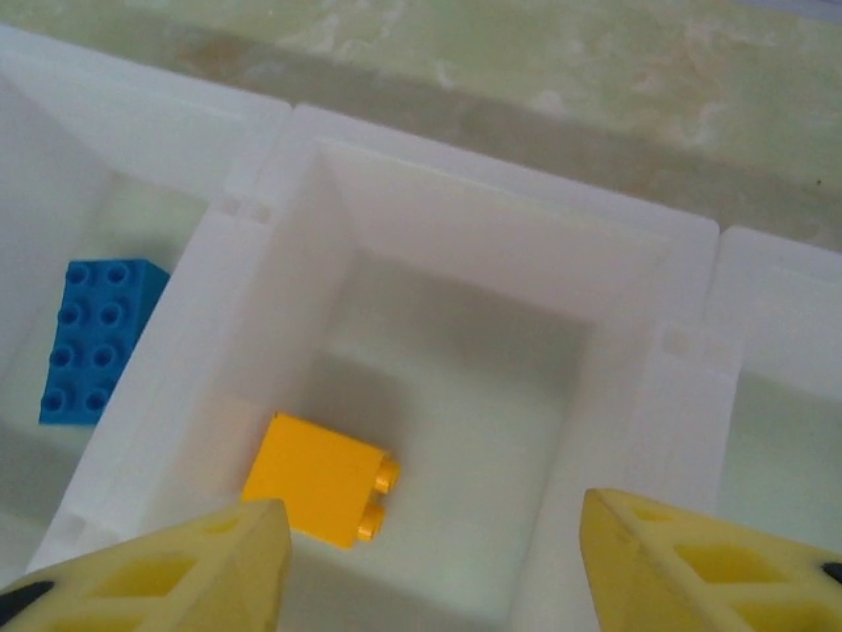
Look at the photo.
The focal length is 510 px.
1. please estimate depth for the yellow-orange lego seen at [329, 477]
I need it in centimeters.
16.0 centimeters
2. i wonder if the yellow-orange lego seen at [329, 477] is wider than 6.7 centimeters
no
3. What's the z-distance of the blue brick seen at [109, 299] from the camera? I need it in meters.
0.194 meters
